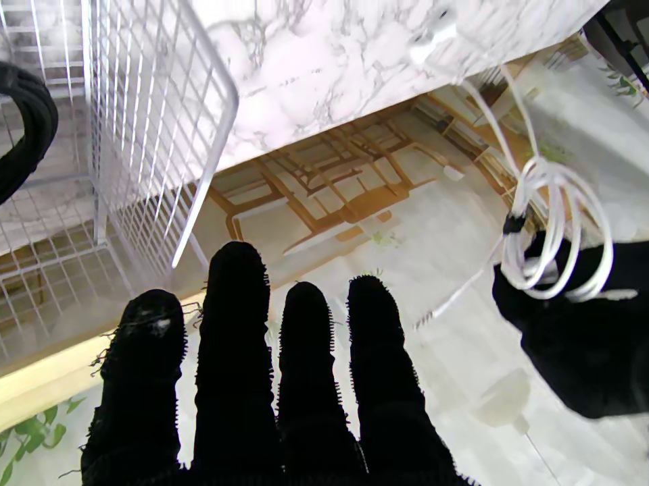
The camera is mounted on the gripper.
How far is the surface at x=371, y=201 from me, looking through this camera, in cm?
Around 82.8 cm
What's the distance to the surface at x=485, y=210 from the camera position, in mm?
Around 872 mm
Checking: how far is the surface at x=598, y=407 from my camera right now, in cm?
Around 16.9 cm
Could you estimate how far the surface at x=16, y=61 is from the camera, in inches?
Around 9.0 in
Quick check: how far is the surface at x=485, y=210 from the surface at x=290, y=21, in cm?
Around 69.3 cm
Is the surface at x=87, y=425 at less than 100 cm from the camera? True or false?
True
